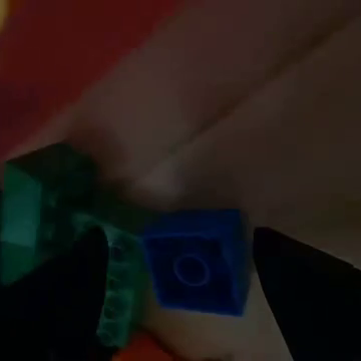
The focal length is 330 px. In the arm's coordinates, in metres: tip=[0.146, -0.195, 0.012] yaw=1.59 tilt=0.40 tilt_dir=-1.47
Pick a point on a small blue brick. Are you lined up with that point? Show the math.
Small blue brick: at (194, 271)
Going straight down, the gripper lands at: (191, 230)
Gap right in the picture: about 0.003 m
Gap up in the picture: about -0.016 m
Picture right, in the arm's axes = (cos(yaw), sin(yaw)) = (cos(1.59), sin(1.59)) = (-0.019, 1.000)
Picture up, in the arm's axes = (-sin(yaw), cos(yaw)) = (-1.000, -0.019)
Move = gap right * picture right + gap up * picture up = 0.003 * (-0.019, 1.000) + (-0.016) * (-1.000, -0.019) = (0.016, 0.003) m
New position = tip + move = (0.146, -0.195) + (0.016, 0.003) = (0.162, -0.192) m
Length of the move = sqrt(0.016^2 + 0.003^2) = 0.016 m
Lined up (within 0.02 m)? 0.016 < 0.02, so yes
